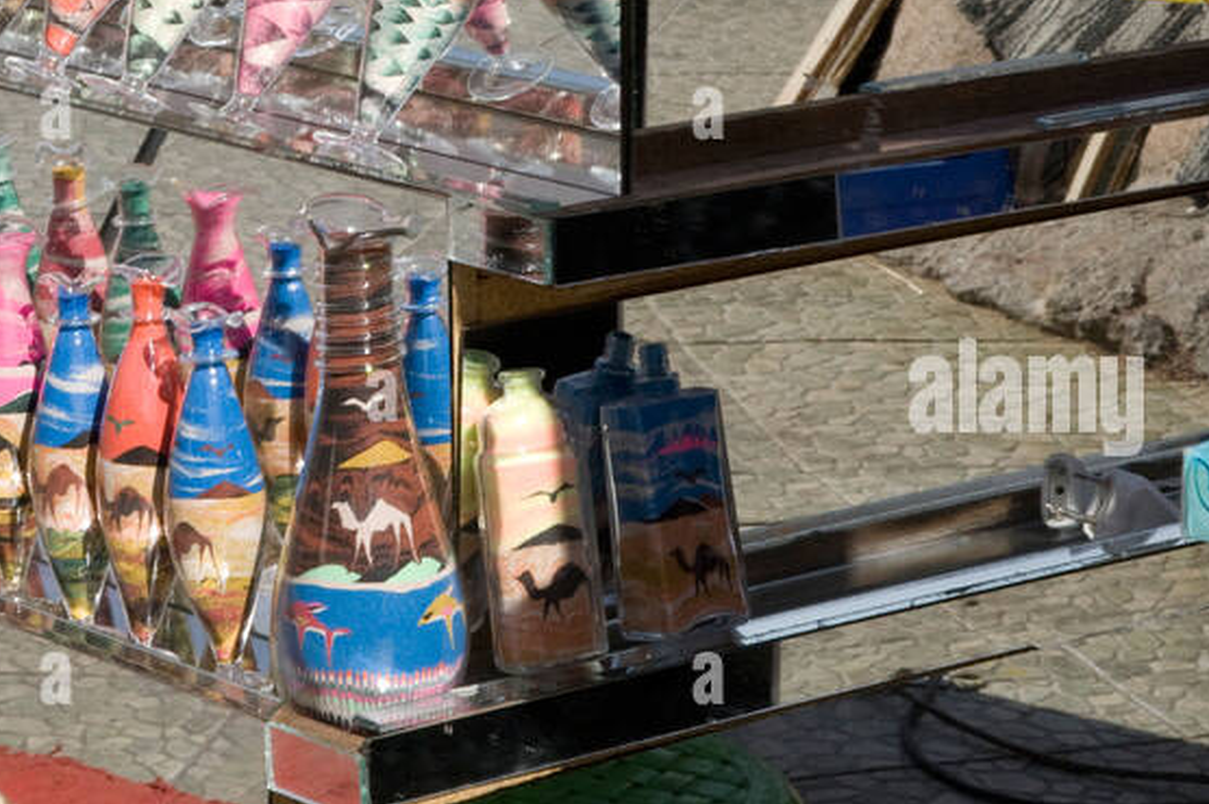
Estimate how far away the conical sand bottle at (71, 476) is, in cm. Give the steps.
Opposite edges: (67, 288), (67, 614)
Actual size ≈ 17.4 cm
Apparent size = 614 - 288 = 326 px
Focal length ≈ 3410 px
Distance = focal length · actual size / apparent size = 3410 · 17.4 / 326 = 182.0 cm
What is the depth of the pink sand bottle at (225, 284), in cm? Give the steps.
Opposite edges: (234, 192), (234, 352)
Actual size ≈ 8.8 cm
Apparent size = 352 - 192 = 160 px
Distance = focal length · actual size / apparent size = 3410 · 8.8 / 160 = 187.6 cm
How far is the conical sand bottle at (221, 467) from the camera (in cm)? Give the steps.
Opposite edges: (219, 314), (219, 664)
Actual size ≈ 17.6 cm
Apparent size = 664 - 314 = 350 px
Distance = focal length · actual size / apparent size = 3410 · 17.6 / 350 = 171.5 cm
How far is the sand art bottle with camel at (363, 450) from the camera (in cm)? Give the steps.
Opposite edges: (370, 205), (370, 725)
Actual size ≈ 24.0 cm
Apparent size = 725 - 205 = 520 px
Distance = focal length · actual size / apparent size = 3410 · 24.0 / 520 = 157.4 cm
